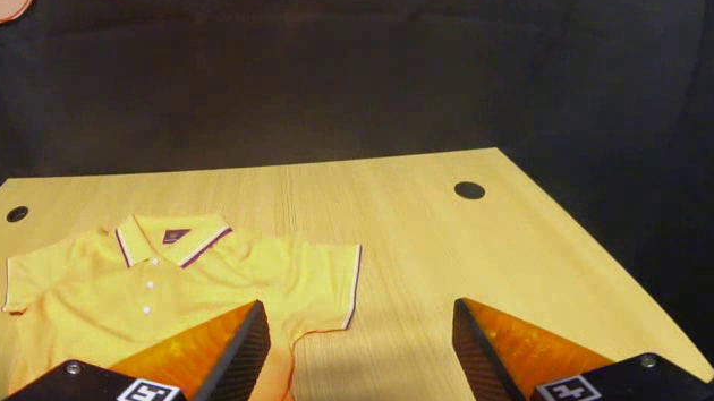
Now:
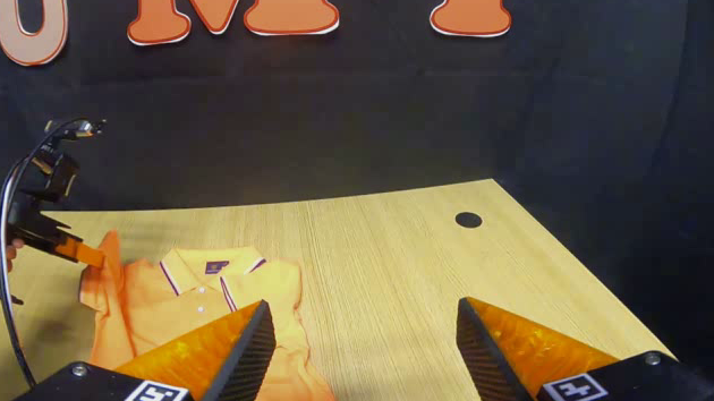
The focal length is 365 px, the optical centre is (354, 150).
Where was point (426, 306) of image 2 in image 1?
[415, 287]
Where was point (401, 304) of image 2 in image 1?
[387, 284]
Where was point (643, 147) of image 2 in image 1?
[663, 115]
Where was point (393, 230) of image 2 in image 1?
[383, 198]
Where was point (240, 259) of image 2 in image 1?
[203, 228]
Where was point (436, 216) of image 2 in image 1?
[433, 186]
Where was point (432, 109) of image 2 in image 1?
[429, 62]
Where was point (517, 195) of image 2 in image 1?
[525, 166]
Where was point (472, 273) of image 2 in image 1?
[471, 251]
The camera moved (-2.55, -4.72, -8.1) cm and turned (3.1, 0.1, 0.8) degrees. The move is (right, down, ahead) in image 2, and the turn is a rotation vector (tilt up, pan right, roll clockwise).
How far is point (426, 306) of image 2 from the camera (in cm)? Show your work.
Same point in image 1: (415, 287)
Lens distortion: too large to triangulate
Depth ≈ 44.7 cm
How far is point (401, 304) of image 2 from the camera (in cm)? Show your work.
Same point in image 1: (387, 284)
Lens distortion: too large to triangulate
Depth ≈ 45.3 cm
